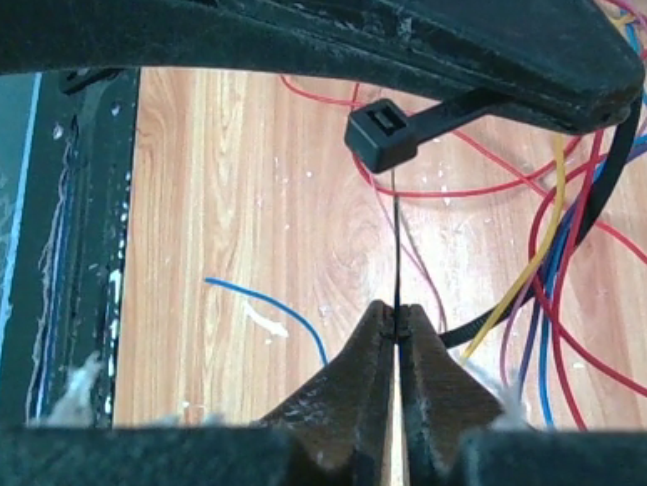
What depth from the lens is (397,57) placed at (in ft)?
0.322

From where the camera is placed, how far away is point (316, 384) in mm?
97

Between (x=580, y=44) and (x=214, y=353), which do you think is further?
(x=214, y=353)

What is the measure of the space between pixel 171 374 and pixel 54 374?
4.32 inches

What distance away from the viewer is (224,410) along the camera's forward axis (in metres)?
0.316

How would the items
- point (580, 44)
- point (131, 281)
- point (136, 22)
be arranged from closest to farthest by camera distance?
1. point (580, 44)
2. point (136, 22)
3. point (131, 281)

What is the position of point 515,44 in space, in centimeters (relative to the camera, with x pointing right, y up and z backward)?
(2.8, 2.9, -9.0)

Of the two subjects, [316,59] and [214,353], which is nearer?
[316,59]

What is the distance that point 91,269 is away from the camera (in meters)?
0.421

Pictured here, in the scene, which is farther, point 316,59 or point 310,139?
point 310,139

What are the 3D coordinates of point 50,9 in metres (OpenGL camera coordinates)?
(-0.044, 0.038, -0.111)

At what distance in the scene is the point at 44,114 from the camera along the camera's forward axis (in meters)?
0.507

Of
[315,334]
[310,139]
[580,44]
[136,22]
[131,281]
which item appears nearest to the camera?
[580,44]

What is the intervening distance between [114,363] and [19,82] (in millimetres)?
289

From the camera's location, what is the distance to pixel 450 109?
0.308 ft

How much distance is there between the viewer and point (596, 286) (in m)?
0.219

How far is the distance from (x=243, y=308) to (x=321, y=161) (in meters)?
0.081

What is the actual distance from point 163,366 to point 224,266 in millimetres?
63

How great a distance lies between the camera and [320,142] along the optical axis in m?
0.321

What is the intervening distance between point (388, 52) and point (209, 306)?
0.259m

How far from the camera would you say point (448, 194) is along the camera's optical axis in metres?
0.265

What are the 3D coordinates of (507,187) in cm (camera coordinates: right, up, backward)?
(7.3, 2.2, -25.0)

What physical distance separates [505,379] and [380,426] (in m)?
0.164
